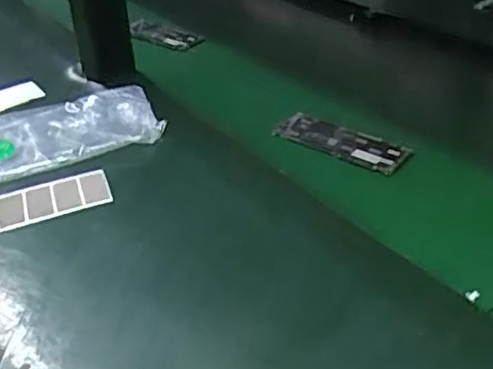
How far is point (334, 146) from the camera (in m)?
0.55
